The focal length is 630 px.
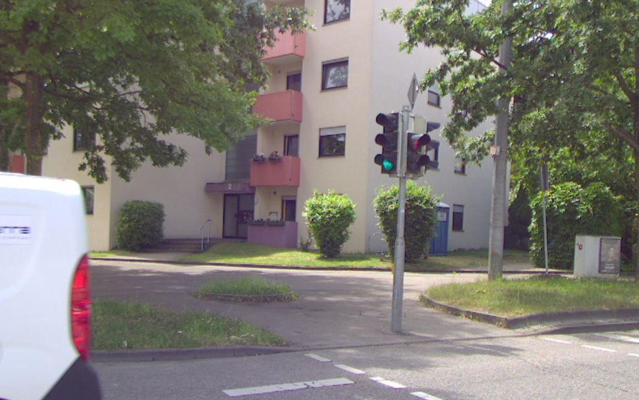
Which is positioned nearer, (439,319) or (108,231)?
(108,231)

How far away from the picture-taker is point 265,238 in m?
27.5

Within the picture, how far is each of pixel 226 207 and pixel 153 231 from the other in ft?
89.0

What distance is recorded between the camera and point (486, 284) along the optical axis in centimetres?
1327

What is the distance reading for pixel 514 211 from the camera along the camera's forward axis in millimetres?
33804

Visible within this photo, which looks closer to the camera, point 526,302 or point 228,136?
point 228,136

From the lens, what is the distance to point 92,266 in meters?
3.28

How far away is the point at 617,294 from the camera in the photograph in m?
12.3

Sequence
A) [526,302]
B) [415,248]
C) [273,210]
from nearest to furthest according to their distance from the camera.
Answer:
[526,302] < [415,248] < [273,210]

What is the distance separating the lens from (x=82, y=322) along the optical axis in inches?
125

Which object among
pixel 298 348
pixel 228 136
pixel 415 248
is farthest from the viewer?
pixel 415 248

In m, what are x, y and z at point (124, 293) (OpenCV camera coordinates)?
(-1.06, 0.48, 3.34)

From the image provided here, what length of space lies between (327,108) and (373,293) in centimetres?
1415

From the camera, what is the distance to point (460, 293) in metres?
12.2

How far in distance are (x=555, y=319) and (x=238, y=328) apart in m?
5.46

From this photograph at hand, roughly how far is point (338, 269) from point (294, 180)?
8.44 metres

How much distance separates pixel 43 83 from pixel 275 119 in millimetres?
18126

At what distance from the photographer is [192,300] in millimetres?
3548

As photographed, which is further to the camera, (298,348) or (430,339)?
(430,339)

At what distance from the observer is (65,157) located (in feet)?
92.4

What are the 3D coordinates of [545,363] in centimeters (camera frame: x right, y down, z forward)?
(263, 184, 744)

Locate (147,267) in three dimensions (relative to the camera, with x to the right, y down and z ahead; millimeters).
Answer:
(-949, 357, 3419)

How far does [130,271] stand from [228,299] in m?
8.63
